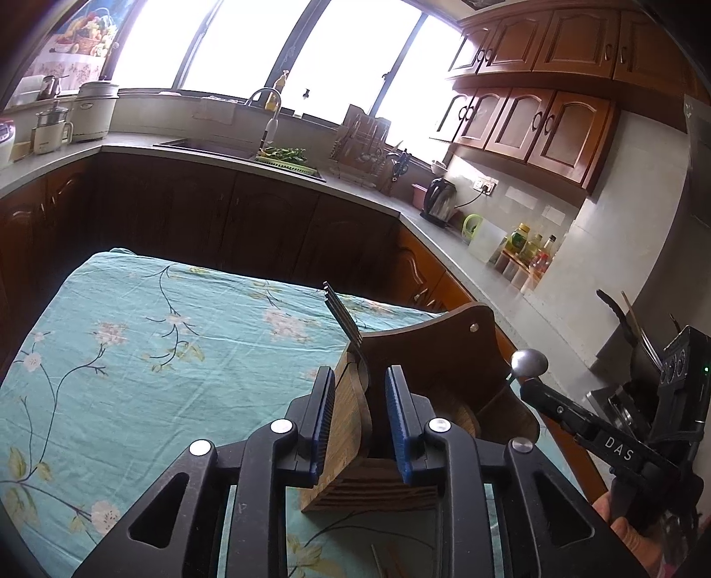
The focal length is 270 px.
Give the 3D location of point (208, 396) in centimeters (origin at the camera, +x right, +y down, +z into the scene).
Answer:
(-13.4, 8.3, 21.6)

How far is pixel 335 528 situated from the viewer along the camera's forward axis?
16.2cm

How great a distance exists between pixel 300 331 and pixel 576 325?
2.909 ft

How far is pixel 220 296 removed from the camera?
1.090ft

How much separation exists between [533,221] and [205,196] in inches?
60.01

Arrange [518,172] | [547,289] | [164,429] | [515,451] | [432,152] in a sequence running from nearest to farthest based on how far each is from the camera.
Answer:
1. [515,451]
2. [164,429]
3. [547,289]
4. [518,172]
5. [432,152]

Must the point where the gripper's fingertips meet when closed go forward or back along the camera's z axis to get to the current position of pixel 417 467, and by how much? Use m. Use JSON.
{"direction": "back", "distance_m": 0.063}

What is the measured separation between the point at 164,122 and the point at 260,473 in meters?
1.99

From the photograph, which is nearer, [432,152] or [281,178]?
[281,178]

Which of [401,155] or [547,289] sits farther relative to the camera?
[401,155]

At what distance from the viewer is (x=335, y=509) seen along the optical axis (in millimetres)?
175

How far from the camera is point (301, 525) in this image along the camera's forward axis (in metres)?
0.16

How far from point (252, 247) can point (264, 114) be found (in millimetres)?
879

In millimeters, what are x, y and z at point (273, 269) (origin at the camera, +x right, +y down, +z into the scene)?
(-377, -165, 1214)

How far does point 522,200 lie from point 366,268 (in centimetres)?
92.7

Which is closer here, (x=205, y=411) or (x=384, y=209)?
(x=205, y=411)

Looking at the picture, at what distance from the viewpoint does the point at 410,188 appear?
1639 millimetres

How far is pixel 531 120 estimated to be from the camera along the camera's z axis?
3.009ft

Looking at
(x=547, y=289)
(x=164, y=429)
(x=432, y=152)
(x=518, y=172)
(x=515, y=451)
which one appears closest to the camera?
(x=515, y=451)

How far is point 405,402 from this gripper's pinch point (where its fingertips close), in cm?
4.2

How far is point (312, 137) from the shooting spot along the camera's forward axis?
1410 mm

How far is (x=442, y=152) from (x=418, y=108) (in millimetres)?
368

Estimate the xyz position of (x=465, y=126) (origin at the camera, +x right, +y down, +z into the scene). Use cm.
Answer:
(67.0, -110.4, 135.9)

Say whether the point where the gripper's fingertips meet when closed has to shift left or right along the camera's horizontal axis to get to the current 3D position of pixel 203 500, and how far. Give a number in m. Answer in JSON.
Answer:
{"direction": "left", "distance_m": 0.038}

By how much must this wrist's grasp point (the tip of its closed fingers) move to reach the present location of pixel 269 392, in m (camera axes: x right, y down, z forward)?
(-0.084, 0.050, 0.120)

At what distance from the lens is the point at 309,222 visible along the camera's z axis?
3.746ft

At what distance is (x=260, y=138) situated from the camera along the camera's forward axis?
1358 millimetres
